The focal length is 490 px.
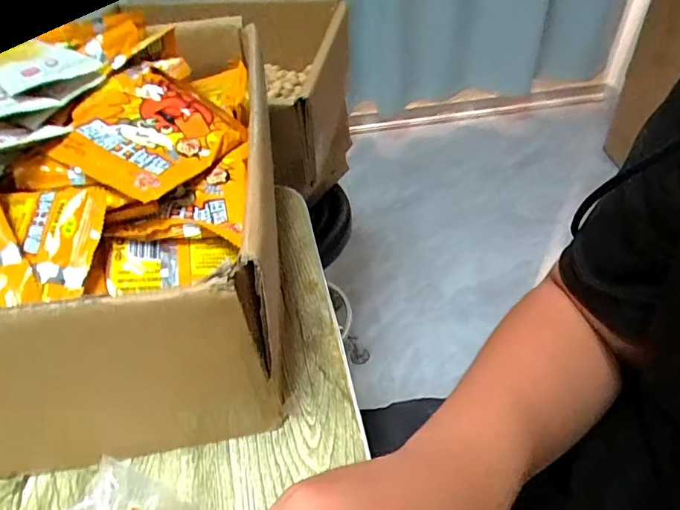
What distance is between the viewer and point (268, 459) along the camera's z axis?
13.27 inches

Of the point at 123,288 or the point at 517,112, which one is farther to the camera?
the point at 517,112

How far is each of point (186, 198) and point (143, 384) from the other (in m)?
0.126

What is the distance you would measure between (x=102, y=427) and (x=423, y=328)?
1072 mm

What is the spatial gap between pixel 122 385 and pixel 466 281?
1.248m

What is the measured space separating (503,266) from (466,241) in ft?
0.479

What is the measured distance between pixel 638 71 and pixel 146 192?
163.8cm

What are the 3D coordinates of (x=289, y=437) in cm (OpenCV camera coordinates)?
(-3.6, 12.9, 34.7)

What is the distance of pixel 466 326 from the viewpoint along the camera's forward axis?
129.3cm

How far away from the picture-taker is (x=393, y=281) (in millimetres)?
1431

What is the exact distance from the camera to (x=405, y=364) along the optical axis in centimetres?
121.5

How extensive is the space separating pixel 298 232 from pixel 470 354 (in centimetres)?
85.2

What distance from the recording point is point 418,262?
1.496 m

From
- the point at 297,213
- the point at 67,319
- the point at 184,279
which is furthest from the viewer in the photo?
the point at 297,213

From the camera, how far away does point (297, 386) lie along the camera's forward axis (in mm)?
376

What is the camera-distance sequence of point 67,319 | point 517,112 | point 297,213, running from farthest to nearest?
1. point 517,112
2. point 297,213
3. point 67,319

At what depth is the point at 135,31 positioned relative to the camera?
44.1cm

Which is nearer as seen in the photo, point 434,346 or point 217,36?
point 217,36

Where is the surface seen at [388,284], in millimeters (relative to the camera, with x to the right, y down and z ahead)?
(141, 85, 1422)

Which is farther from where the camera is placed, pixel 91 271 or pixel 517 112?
pixel 517 112

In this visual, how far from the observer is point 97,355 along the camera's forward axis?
0.829 ft

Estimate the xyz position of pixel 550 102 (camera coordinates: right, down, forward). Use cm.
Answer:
(95.3, -69.1, 222.2)

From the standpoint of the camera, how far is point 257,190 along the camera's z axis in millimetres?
271
